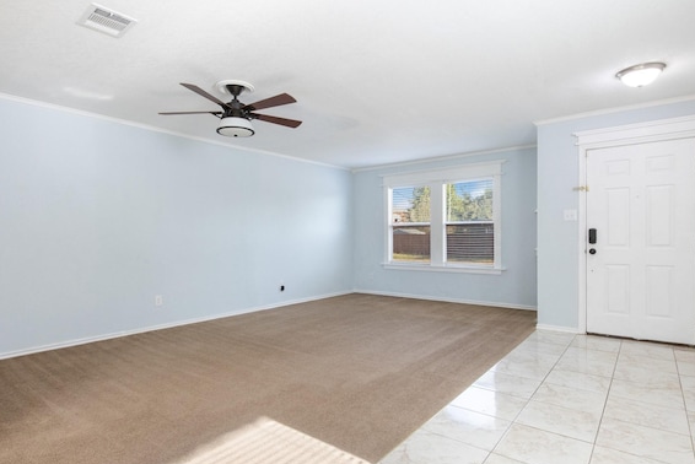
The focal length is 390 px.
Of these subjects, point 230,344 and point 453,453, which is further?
point 230,344

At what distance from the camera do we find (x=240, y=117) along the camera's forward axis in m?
3.44

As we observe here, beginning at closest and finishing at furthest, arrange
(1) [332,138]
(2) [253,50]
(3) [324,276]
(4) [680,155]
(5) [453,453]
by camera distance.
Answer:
(5) [453,453], (2) [253,50], (4) [680,155], (1) [332,138], (3) [324,276]

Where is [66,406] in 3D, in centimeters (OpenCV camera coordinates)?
(-191, 119, 252)

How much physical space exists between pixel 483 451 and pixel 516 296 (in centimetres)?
435

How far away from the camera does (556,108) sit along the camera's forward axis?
4.19 meters

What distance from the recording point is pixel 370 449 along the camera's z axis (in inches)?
79.9

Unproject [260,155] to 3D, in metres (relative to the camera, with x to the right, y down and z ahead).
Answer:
(-1.35, -1.19, 5.96)

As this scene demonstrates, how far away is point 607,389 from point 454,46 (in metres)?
2.69

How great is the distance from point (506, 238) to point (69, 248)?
5787 millimetres

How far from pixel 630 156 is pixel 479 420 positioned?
3414mm

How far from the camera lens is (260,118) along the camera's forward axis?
3.48 metres

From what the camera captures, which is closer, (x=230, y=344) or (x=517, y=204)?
(x=230, y=344)

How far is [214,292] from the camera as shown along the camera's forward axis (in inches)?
207

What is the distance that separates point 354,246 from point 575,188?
4.20 metres

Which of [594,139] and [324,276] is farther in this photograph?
[324,276]

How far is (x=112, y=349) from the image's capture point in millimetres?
3832

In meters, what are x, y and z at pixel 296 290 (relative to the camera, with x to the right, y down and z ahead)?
(-0.88, 1.00, 6.50)

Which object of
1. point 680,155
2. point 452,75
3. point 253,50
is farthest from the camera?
point 680,155

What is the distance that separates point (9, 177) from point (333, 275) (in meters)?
4.92

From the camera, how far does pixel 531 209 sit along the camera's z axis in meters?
5.84

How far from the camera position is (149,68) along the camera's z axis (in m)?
3.02

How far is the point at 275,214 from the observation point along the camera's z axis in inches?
243
